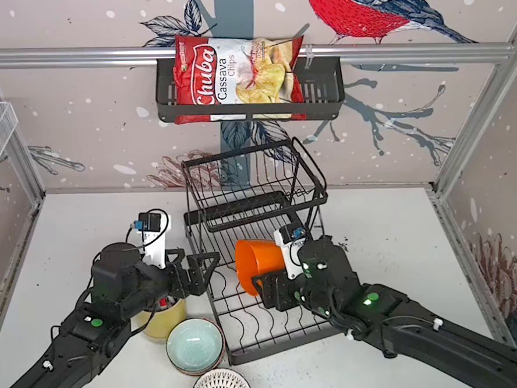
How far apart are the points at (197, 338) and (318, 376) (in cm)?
26.7
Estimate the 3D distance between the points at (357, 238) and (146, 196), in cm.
60.9
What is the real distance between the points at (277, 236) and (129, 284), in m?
0.277
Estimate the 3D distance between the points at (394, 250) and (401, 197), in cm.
19.2
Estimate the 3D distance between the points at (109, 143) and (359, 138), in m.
0.687
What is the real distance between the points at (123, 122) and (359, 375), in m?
0.831
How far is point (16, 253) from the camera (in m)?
1.157
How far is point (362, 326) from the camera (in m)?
0.583
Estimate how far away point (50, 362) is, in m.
0.521
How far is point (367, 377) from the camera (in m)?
0.880
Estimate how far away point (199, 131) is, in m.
1.137
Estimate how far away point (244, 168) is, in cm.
121.0
